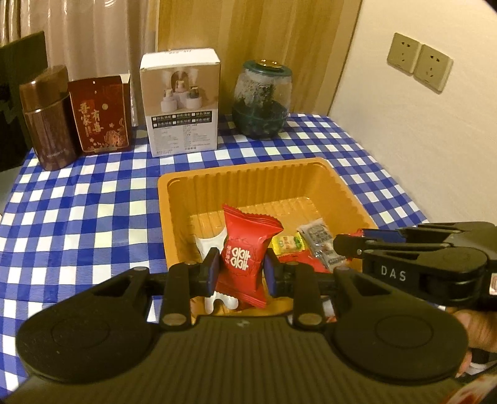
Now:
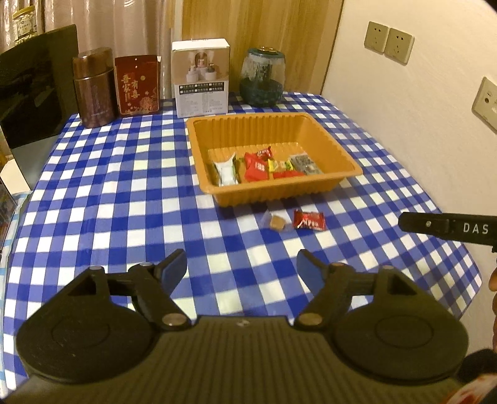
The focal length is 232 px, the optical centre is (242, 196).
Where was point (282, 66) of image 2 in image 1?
[288, 86]
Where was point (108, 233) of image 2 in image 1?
hidden
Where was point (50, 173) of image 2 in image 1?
[4, 240]
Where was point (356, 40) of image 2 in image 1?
[377, 53]
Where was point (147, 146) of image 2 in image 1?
[111, 207]
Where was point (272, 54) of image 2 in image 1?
[276, 70]
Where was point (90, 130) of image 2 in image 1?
[48, 175]
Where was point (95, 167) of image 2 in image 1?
[50, 238]
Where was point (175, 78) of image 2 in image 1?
[146, 107]
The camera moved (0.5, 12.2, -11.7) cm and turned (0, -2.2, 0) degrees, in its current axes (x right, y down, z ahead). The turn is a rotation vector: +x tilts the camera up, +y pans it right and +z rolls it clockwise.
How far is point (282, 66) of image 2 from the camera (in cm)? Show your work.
Same point in image 1: (288, 86)
Lens distortion: too large to triangulate
Depth by eye ≈ 55.0 cm
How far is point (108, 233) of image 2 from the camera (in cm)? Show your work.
Same point in image 1: hidden, so can't triangulate
Depth by eye ≈ 29.7 cm
